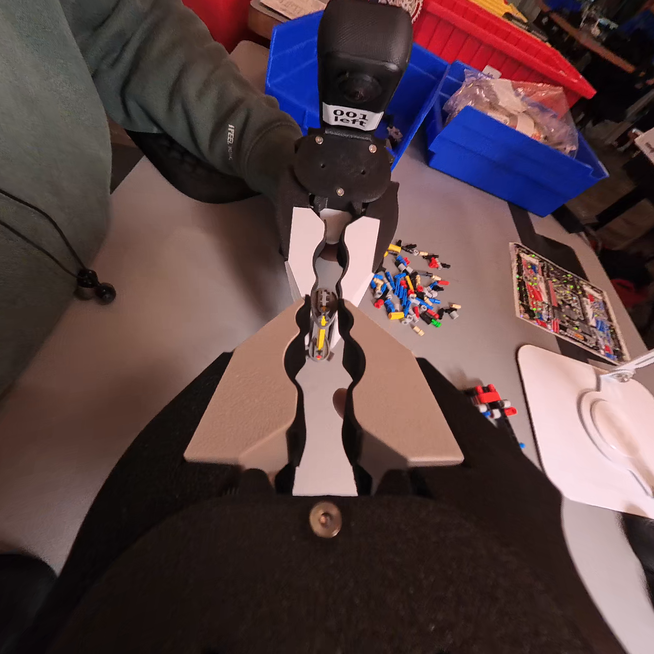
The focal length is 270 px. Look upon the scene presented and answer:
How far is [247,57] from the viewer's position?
491 mm

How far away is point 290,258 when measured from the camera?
199 millimetres

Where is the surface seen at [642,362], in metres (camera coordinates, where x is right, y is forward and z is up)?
(0.369, 0.320, -0.042)

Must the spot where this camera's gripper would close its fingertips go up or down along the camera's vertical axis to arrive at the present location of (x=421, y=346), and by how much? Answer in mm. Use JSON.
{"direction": "down", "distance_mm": 35}

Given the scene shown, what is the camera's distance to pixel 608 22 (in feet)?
9.19

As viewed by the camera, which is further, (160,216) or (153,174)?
(153,174)

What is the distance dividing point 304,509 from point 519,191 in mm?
649

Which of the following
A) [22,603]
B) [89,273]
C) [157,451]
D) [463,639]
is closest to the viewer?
[463,639]

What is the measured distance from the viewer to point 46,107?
17.7cm

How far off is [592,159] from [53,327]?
79.5cm

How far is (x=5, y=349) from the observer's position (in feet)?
0.56

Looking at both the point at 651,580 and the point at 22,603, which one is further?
the point at 651,580

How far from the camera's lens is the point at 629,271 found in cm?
152.8

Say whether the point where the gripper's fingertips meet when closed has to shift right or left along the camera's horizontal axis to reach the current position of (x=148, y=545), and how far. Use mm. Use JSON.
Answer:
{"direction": "left", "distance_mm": 30}

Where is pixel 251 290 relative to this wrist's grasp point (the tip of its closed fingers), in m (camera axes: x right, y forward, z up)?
(-0.073, 0.115, 0.021)

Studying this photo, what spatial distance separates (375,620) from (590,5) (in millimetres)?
4963

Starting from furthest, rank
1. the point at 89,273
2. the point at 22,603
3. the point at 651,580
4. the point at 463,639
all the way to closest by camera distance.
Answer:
1. the point at 651,580
2. the point at 89,273
3. the point at 22,603
4. the point at 463,639

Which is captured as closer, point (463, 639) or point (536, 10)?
point (463, 639)

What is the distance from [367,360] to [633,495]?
0.40 m

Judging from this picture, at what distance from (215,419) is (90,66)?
371 mm

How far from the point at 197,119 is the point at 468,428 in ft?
1.13

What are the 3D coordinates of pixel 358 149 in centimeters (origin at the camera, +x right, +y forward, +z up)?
(2.4, 20.4, 13.2)

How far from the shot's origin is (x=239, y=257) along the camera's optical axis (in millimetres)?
282

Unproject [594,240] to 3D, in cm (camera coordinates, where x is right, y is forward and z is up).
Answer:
(53.0, 54.3, 17.0)

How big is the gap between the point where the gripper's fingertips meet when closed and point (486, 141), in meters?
0.48

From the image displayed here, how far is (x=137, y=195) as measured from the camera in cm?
28.0

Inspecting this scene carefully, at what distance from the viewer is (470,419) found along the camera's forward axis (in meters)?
0.07
